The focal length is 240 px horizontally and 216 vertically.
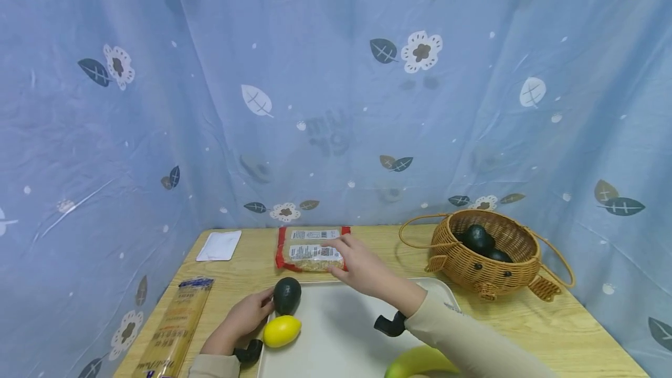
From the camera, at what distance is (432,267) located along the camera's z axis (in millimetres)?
580

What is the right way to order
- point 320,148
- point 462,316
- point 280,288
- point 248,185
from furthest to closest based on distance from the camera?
point 248,185 > point 320,148 > point 280,288 > point 462,316

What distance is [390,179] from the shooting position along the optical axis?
0.682 m

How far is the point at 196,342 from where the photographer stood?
504 millimetres

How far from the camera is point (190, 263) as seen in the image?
0.678 m

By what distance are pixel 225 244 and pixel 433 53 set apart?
0.746m

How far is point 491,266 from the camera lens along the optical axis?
51.7cm

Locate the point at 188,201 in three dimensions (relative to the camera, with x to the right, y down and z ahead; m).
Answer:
(-0.416, 0.038, 0.692)

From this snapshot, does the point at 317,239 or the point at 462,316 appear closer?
the point at 462,316

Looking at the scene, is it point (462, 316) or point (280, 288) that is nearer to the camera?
point (462, 316)

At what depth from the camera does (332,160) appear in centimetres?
64.5

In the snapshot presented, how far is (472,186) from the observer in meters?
0.715

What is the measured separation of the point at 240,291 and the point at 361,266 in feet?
1.204

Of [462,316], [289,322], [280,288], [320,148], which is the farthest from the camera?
[320,148]

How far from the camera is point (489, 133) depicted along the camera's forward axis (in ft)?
2.011

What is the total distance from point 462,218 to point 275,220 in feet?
1.856

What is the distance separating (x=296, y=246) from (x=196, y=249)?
30.0cm

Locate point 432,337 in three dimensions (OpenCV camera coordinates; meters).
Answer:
(0.139, 0.235, 0.350)

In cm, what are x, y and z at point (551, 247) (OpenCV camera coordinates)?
(54.7, 16.3, 61.8)

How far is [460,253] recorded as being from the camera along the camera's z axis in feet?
1.811

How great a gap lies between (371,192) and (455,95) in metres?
0.338

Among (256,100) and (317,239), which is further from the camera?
(317,239)

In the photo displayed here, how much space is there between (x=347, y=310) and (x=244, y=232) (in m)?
0.437
